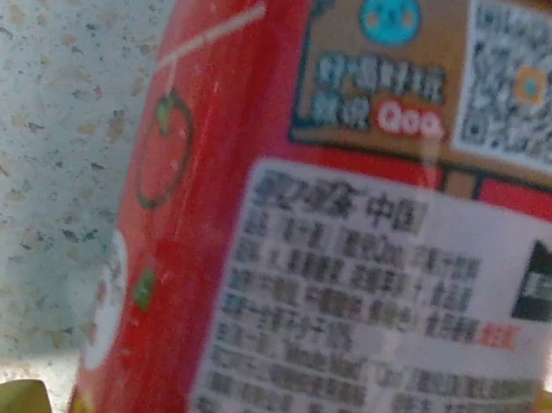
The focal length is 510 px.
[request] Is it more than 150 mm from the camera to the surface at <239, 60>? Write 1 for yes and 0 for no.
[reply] 0
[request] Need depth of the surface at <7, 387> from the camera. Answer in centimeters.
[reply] The depth is 8.2 cm.
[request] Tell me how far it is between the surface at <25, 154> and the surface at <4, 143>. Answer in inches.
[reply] About 0.2 in.
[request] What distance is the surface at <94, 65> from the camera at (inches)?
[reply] The camera is 3.9 in from the surface at <94, 65>.
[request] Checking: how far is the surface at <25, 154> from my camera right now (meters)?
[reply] Approximately 0.098 m.
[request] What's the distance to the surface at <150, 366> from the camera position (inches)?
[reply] Around 2.4 in.
